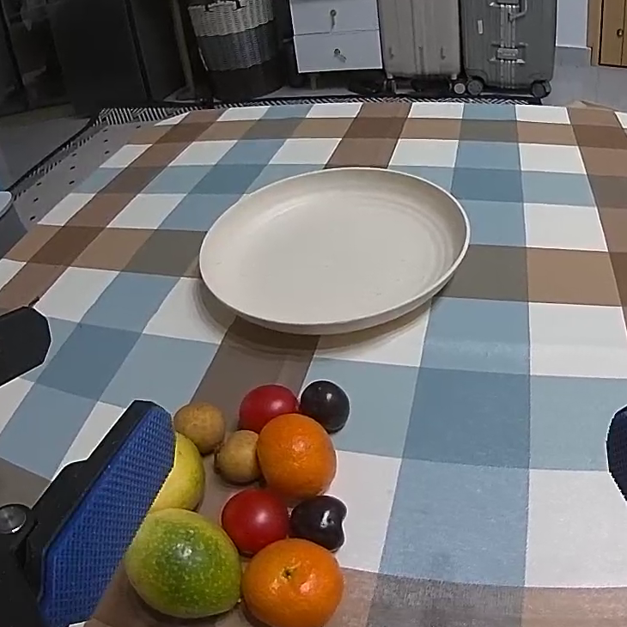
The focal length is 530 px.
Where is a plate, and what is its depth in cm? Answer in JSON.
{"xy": [334, 251], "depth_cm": 40.0}
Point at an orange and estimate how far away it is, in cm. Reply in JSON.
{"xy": [291, 581], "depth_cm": 17.5}
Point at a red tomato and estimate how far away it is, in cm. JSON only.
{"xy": [268, 402], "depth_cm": 26.0}
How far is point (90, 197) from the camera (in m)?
0.524
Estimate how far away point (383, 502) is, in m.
0.238
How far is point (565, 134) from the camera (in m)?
0.560
